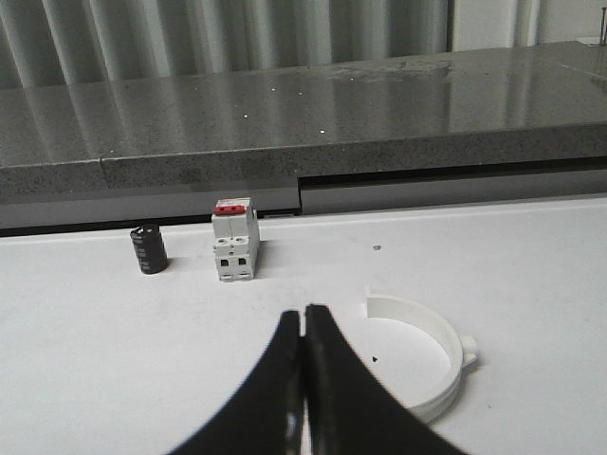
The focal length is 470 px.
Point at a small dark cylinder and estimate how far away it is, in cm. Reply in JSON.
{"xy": [146, 237], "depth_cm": 48.1}
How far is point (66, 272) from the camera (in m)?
0.52
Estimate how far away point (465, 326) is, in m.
0.39
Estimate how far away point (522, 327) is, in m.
0.38
